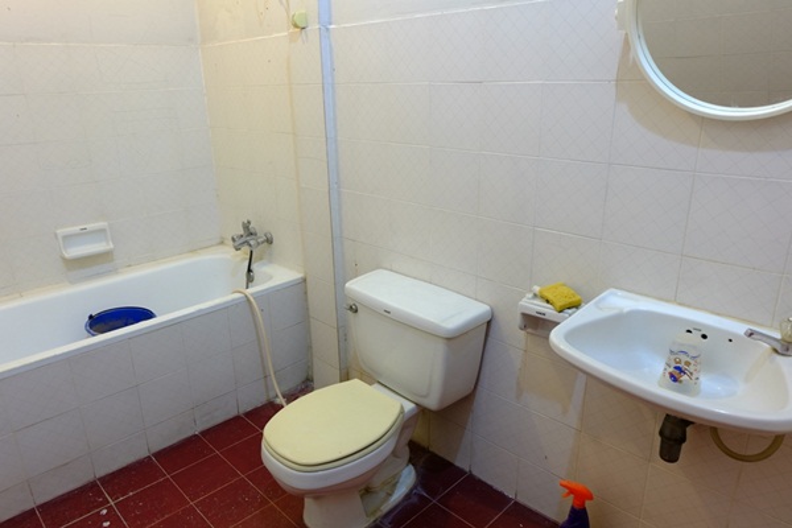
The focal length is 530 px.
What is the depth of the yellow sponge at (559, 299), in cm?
147.1
